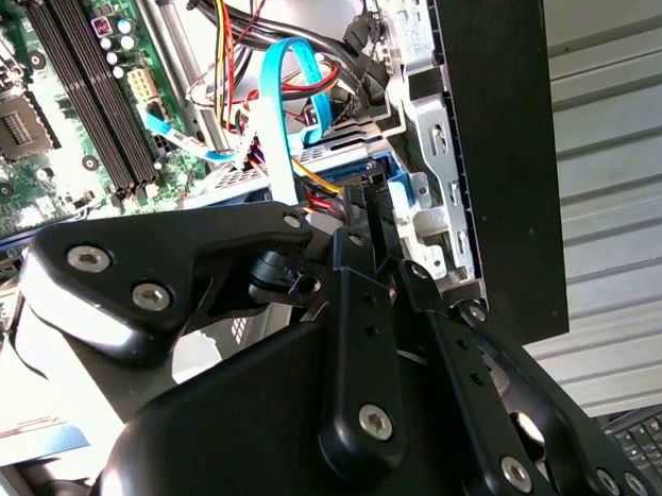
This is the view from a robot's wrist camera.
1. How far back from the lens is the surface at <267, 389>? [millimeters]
Close to 68 mm.
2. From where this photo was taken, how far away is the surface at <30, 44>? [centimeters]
Around 29.3 cm.
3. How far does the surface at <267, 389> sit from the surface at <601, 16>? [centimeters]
They're about 37.0 cm apart.
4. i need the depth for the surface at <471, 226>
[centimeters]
The surface at <471, 226> sits about 18.0 cm away.
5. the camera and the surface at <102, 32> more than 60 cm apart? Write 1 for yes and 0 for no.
0
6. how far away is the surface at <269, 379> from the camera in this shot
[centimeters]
Depth: 7.0 cm.
